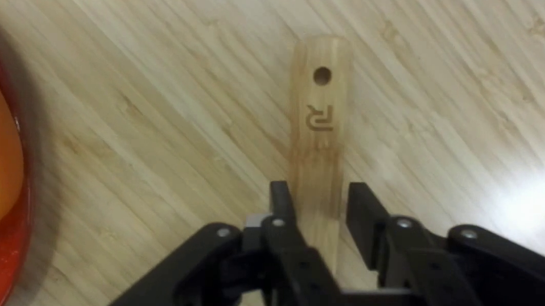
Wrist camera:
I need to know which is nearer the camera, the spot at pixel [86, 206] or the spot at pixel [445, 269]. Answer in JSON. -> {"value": "spot at pixel [445, 269]"}
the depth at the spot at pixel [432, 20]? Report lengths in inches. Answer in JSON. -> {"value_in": 7}
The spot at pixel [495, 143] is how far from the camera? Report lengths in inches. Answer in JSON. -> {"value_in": 7}
